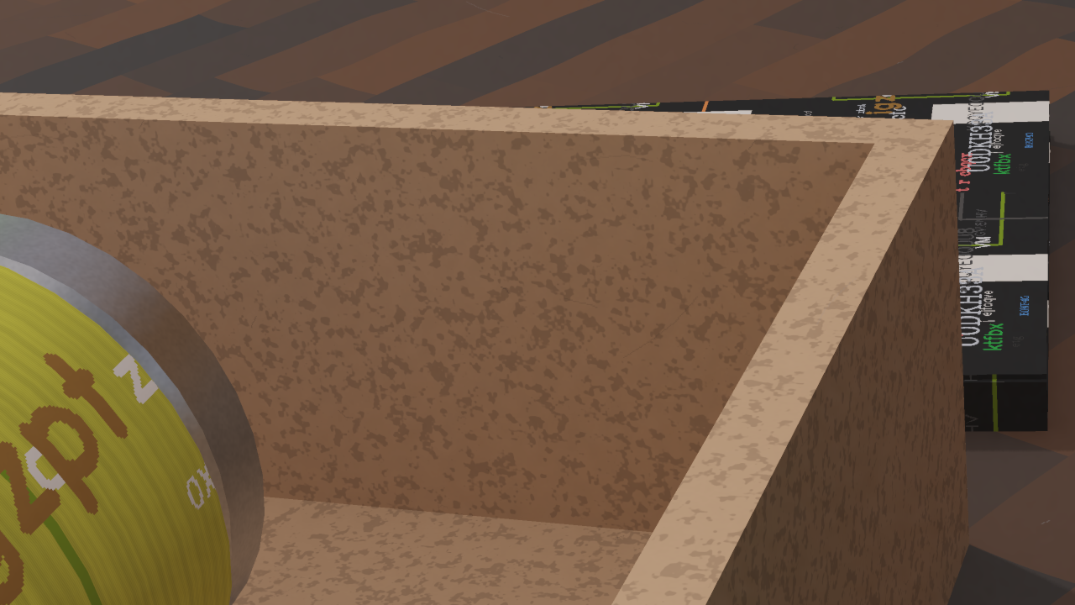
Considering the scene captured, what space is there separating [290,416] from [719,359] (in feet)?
0.265

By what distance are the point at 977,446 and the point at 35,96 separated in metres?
0.176

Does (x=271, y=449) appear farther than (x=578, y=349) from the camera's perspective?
Yes

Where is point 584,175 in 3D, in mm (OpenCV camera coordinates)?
(7, -20, 386)

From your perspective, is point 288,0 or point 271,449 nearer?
point 271,449

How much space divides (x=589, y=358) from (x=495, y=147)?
0.127 feet

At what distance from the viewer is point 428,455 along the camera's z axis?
1.380 ft

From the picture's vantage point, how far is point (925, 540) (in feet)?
1.211

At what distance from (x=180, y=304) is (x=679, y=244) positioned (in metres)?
0.093

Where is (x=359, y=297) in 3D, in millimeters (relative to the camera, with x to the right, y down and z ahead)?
(-30, -1, 411)

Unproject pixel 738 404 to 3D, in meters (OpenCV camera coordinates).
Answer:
(0.024, 0.012, 0.298)

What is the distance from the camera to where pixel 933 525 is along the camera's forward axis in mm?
374

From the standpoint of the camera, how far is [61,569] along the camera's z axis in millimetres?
306

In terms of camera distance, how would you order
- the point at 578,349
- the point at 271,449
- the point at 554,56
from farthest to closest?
the point at 554,56 → the point at 271,449 → the point at 578,349

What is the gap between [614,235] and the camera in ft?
1.276

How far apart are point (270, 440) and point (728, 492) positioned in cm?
16.7

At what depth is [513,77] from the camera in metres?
0.625

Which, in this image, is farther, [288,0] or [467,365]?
[288,0]

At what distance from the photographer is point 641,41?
63.9 cm

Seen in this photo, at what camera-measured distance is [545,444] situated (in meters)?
0.411

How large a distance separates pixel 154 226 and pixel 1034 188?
18.7 cm

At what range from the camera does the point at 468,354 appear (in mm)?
409

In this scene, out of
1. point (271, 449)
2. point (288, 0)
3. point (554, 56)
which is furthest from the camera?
point (288, 0)
